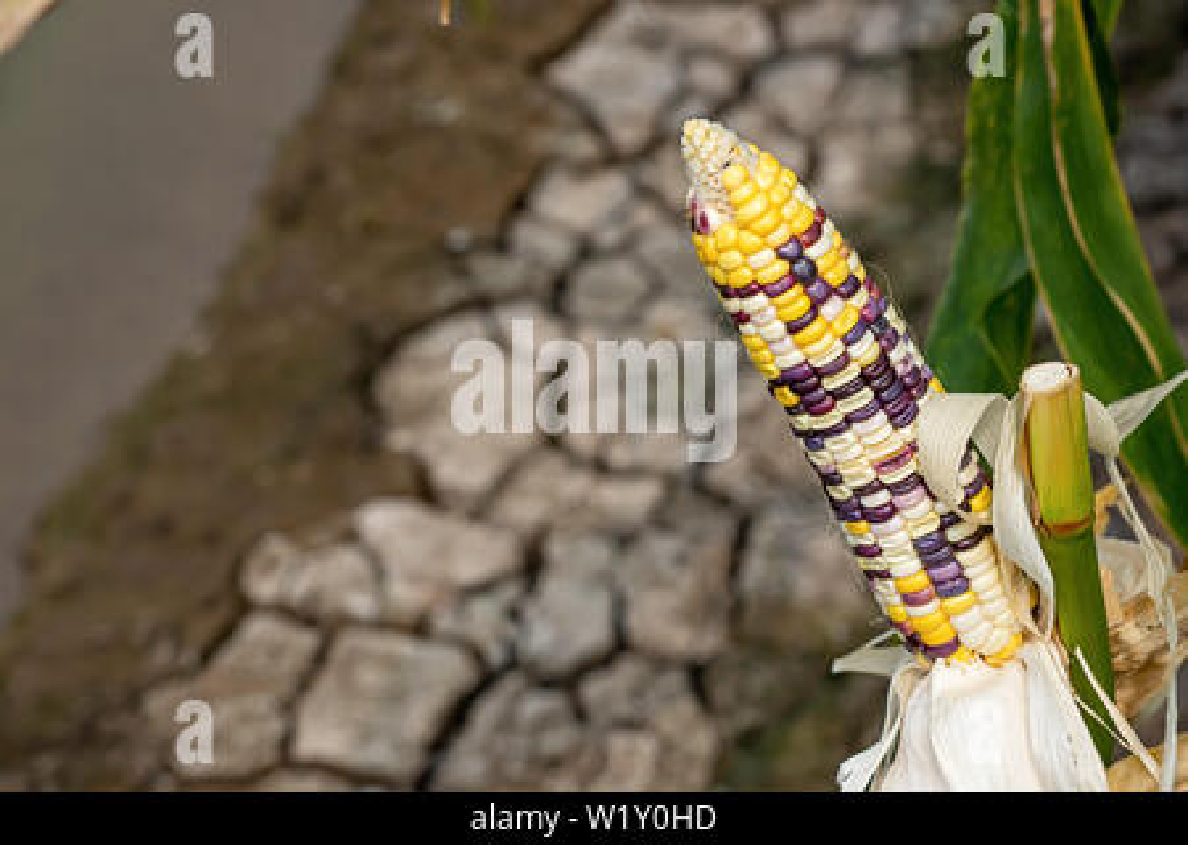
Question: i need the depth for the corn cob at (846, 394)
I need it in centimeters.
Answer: 52.9 centimeters

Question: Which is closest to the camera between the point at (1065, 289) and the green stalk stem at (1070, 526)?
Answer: The green stalk stem at (1070, 526)

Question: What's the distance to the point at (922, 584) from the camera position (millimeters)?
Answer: 549 millimeters

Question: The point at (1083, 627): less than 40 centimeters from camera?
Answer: No

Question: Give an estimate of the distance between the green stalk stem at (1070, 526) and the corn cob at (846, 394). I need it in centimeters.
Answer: 6.7 centimeters

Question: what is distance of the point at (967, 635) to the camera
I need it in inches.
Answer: 21.7 inches

